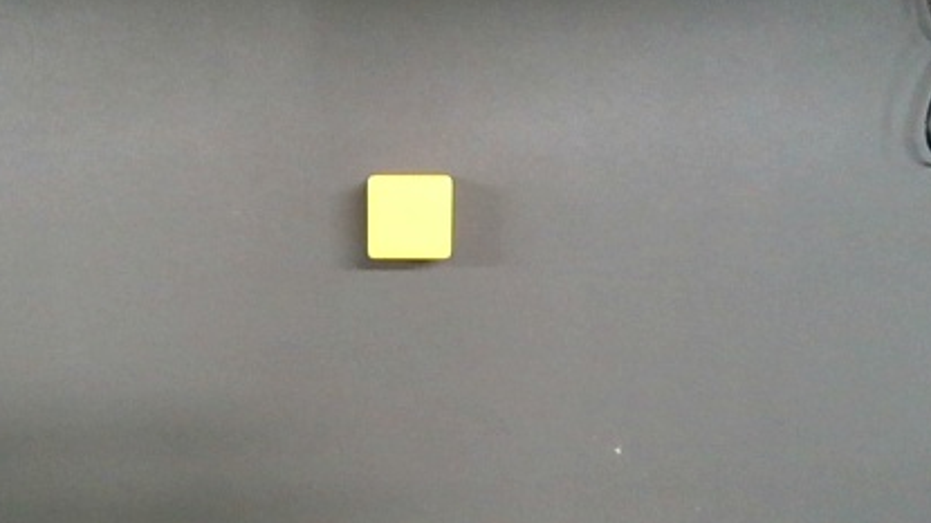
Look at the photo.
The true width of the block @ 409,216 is 5 cm.
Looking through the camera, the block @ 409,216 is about 52 cm away.
